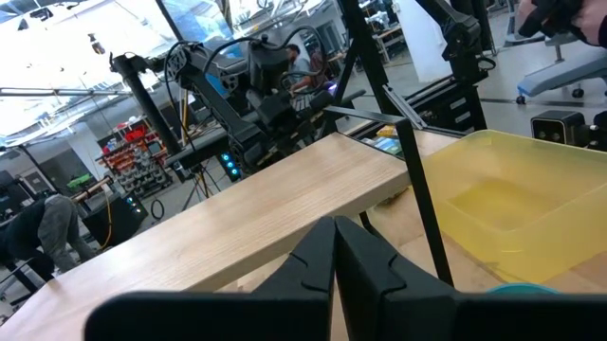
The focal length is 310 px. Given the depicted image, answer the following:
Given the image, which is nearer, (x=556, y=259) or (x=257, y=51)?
(x=556, y=259)

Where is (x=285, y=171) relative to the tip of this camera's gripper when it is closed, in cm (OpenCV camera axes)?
(-3.3, -2.1, 21.9)

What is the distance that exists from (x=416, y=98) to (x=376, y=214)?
0.470 m

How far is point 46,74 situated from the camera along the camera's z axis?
3.542m

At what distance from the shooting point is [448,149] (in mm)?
396

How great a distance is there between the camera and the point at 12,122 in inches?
139.00

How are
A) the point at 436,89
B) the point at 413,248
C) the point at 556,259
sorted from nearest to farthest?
1. the point at 556,259
2. the point at 413,248
3. the point at 436,89

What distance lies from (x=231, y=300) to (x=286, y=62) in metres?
0.526

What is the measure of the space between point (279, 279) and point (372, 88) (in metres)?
0.747

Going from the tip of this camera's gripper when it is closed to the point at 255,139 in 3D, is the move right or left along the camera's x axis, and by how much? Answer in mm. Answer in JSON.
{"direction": "left", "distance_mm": 101}

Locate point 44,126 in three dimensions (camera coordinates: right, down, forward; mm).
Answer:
(-3164, -567, 3664)

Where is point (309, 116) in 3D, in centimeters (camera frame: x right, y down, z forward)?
(0.6, -10.0, 53.6)

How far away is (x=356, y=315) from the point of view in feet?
0.253

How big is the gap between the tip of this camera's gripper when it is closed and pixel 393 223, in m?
0.325

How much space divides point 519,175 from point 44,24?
475.2cm

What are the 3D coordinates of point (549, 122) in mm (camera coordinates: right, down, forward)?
(299, -62, 373)

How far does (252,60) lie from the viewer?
52.1 centimetres

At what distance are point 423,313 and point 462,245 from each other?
32.5 centimetres

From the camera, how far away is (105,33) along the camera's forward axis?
3611 millimetres

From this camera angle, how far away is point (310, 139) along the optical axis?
54.9 cm

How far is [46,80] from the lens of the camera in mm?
3555

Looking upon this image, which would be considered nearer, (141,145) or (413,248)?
(413,248)

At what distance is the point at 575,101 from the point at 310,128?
2.511m

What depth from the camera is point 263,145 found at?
1.827ft

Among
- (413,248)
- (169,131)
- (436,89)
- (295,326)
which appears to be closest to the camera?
(295,326)

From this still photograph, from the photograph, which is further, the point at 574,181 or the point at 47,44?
the point at 47,44

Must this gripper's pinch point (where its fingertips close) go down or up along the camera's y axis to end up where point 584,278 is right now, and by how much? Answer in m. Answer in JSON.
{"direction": "down", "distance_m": 0.068}
